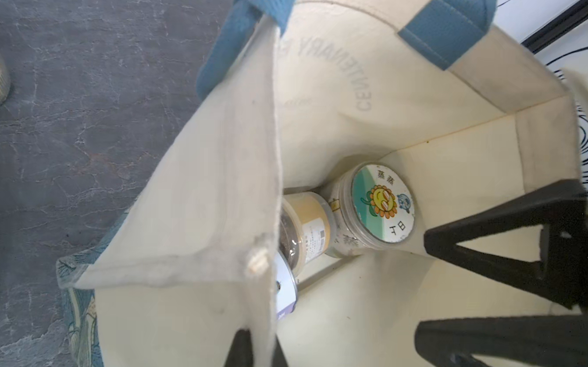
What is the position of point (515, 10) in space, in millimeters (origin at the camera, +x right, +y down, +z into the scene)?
(448, -336, 671)

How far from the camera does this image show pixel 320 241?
0.278 meters

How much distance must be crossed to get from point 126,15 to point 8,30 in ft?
0.418

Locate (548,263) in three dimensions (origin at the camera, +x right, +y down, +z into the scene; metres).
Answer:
(0.140, 0.042, 0.189)

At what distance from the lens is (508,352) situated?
0.122 metres

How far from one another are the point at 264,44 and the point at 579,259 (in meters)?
0.198

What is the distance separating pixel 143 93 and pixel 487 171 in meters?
0.341

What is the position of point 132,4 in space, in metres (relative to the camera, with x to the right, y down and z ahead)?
(-0.214, -0.221, 0.355)

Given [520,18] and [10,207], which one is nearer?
[10,207]

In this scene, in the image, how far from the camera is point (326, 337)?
0.946 feet

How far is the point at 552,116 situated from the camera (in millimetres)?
210

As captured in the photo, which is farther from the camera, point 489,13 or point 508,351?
point 489,13

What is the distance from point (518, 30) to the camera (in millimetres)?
724

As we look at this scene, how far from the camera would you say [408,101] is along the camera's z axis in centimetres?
24.3

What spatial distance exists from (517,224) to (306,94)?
148mm

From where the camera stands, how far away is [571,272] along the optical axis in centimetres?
18.5

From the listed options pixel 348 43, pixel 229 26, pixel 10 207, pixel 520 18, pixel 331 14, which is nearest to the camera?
pixel 229 26

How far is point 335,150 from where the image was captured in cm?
30.5

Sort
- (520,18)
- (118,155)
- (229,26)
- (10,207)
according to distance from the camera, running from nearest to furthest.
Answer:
1. (229,26)
2. (10,207)
3. (118,155)
4. (520,18)

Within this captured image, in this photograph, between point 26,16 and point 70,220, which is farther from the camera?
point 26,16

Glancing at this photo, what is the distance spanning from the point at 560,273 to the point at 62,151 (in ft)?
1.274

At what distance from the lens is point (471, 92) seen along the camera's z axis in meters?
0.222

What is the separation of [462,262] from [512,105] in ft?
0.345
